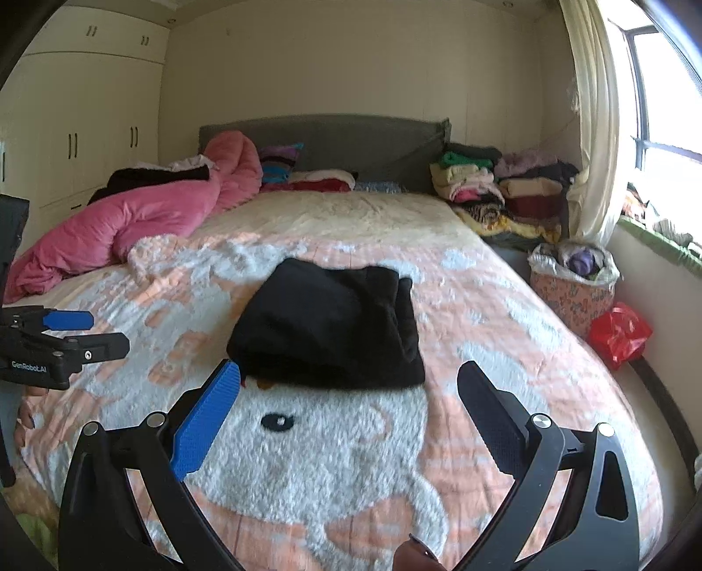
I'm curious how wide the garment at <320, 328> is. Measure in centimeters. 18.4 centimeters or so.
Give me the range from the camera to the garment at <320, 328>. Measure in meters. Roughly 0.260 meters.
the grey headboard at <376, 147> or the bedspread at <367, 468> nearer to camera The bedspread, I think.
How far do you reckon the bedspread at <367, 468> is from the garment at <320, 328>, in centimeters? It's about 13.8 centimeters.
